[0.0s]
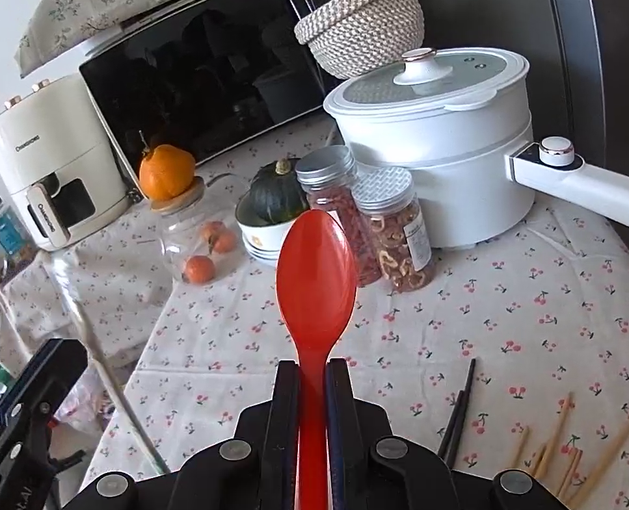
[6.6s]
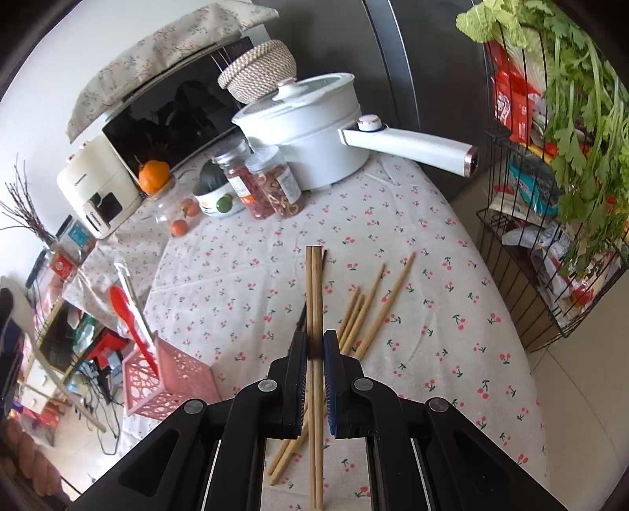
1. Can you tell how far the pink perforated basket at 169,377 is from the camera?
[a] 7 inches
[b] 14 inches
[a]
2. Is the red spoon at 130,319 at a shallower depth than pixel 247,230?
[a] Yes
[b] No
[a]
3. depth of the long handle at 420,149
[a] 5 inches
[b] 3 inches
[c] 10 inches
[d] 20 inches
[c]
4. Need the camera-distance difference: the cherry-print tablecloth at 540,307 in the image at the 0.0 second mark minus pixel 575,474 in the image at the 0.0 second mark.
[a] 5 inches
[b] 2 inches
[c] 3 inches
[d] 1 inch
[a]
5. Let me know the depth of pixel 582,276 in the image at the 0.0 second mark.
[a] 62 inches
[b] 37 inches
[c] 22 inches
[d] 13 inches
[d]
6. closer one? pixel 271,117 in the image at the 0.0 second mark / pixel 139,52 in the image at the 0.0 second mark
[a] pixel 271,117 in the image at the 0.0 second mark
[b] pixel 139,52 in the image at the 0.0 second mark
[b]
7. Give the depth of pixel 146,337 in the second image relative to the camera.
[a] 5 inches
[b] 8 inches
[b]
